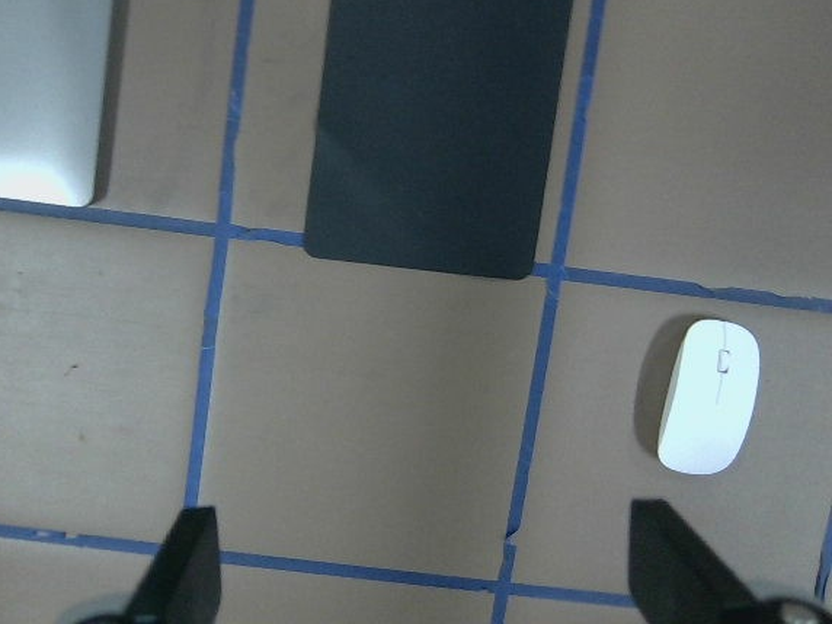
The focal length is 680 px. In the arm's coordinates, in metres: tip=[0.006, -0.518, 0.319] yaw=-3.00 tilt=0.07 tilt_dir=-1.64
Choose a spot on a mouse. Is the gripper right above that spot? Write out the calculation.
Mouse: at (717, 368)
Spot straight below the gripper: (381, 337)
Error right in the picture ≈ 0.234 m
Error up in the picture ≈ -0.025 m
Picture right, in the arm's axes = (cos(yaw), sin(yaw)) = (cos(-3.00), sin(-3.00)) = (-0.990, -0.141)
Picture up, in the arm's axes = (-sin(yaw), cos(yaw)) = (0.141, -0.990)
Move = error right · picture right + error up · picture up = 0.234 · (-0.990, -0.141) + (-0.025) · (0.141, -0.990) = (-0.235, -0.008) m
Target = tip + move = (0.006, -0.518) + (-0.235, -0.008) = (-0.229, -0.526) m
Distance to move = √((-0.235)² + (-0.008)²) = 0.235 m
Lined up (within 0.02 m)? 0.235 ≥ 0.02, so no
